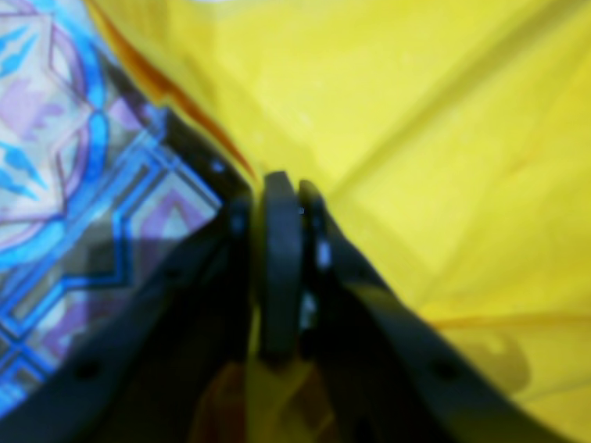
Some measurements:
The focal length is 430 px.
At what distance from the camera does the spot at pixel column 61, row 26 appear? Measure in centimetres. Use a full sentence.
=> The camera sees the spot at pixel column 61, row 26 at a depth of 12.3 cm.
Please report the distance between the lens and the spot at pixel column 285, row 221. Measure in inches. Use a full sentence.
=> The camera is separated from the spot at pixel column 285, row 221 by 3.7 in.
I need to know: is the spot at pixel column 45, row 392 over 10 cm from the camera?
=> No
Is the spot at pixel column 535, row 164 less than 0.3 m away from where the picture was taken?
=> Yes
